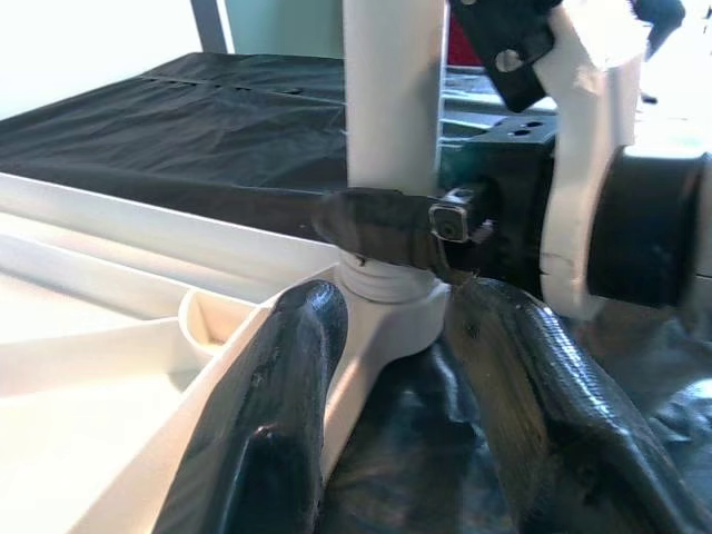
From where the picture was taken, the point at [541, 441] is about 2.4 inches away.
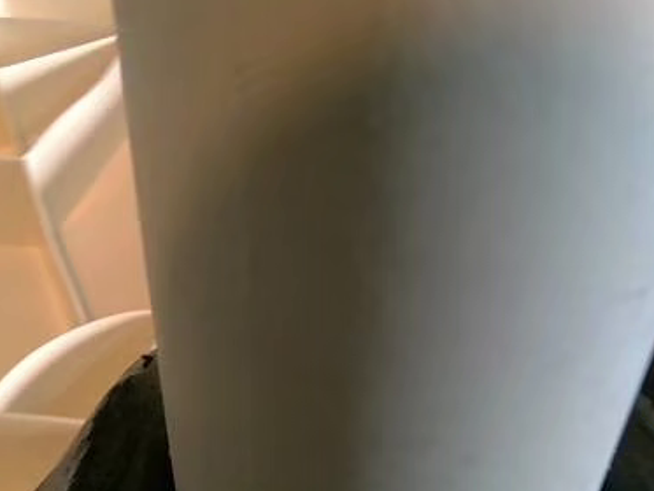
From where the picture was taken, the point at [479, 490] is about 2.0 inches away.
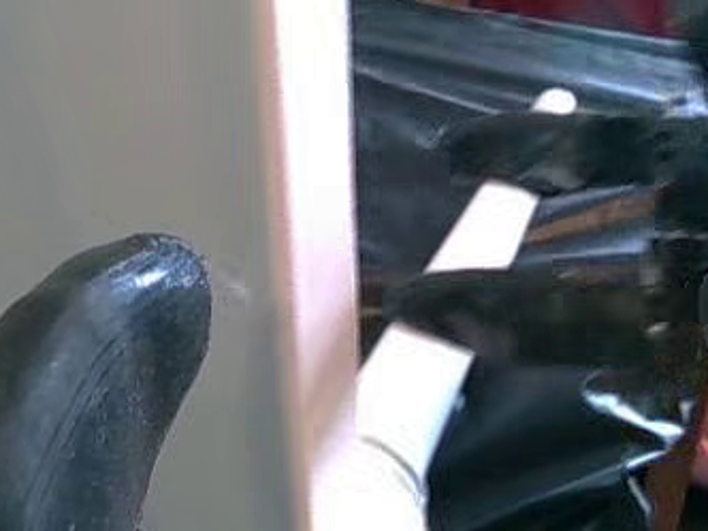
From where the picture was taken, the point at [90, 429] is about 2.9 inches away.
